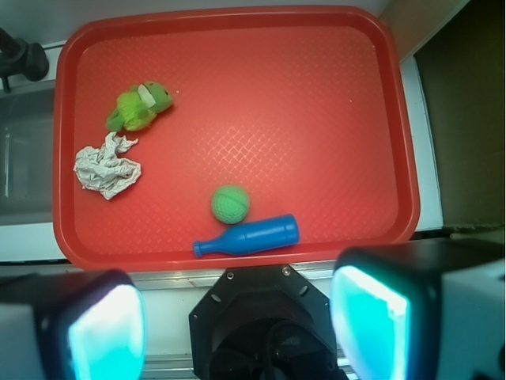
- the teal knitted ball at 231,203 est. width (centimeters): 4.0
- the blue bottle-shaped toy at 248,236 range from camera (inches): 10.4
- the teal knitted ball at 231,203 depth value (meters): 0.270
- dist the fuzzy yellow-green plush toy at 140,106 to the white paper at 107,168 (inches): 2.9
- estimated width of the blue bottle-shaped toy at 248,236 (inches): 1.2
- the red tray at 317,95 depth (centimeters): 30.4
